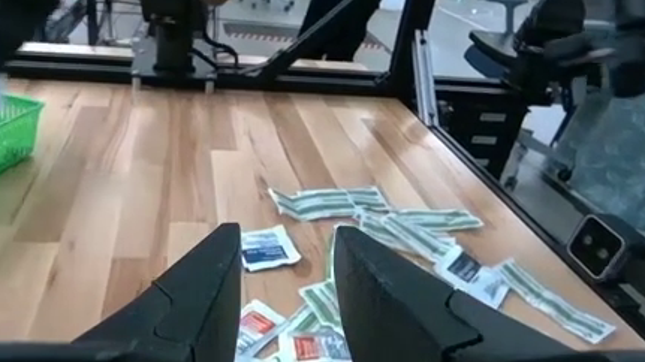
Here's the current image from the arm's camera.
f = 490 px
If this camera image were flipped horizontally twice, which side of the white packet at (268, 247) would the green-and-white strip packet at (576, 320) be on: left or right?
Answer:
right
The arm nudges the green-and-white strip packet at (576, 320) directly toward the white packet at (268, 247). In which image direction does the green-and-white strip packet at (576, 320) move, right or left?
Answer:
left
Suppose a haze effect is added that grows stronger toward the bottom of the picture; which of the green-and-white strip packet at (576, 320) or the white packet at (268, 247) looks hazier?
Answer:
the green-and-white strip packet
